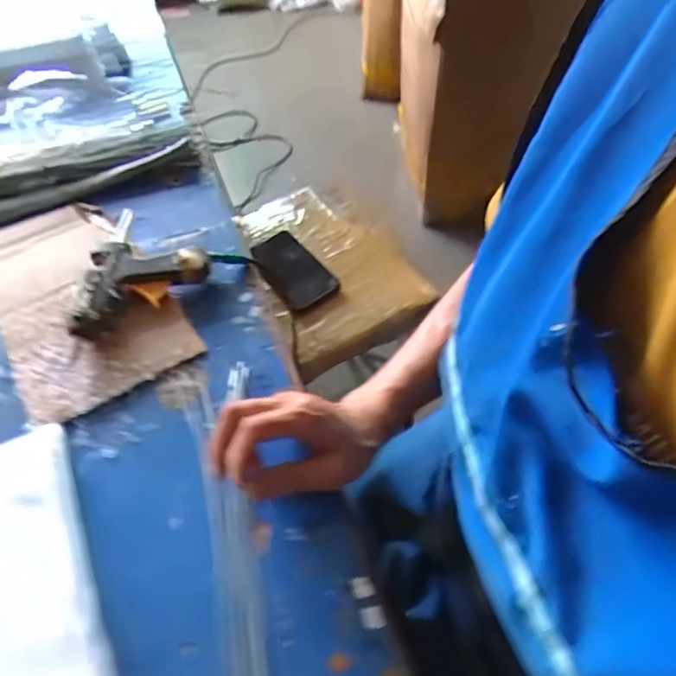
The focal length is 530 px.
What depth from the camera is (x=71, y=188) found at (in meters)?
0.606

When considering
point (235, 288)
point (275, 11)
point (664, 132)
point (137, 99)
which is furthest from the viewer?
point (275, 11)

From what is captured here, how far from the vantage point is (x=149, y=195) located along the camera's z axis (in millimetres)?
607

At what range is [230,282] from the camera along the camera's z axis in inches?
20.68

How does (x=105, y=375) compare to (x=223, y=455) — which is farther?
(x=105, y=375)

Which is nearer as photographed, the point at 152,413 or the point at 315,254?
the point at 152,413

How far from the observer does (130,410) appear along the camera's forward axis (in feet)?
1.411

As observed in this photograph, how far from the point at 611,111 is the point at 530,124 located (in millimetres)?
54

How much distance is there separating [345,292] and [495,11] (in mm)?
793

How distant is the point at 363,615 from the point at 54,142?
2.043ft

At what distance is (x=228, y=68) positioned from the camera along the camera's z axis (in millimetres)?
1880

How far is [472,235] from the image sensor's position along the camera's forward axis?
4.838 ft

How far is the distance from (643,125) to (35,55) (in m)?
0.772

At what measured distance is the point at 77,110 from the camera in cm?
67.9

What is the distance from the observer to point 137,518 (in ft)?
1.236

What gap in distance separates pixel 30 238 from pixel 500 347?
1.699ft

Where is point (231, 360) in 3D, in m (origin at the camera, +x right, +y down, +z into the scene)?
(-0.092, 0.020, 0.454)

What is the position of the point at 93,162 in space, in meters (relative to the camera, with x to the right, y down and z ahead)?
(-0.290, -0.208, 0.624)

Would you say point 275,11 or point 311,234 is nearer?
point 311,234

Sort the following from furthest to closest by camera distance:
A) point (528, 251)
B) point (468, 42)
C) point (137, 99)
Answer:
point (468, 42) → point (137, 99) → point (528, 251)

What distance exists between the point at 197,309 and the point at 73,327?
0.107 m

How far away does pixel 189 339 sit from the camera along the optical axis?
46.0 cm

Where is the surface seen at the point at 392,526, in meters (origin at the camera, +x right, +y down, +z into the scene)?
(0.048, 0.166, 0.461)
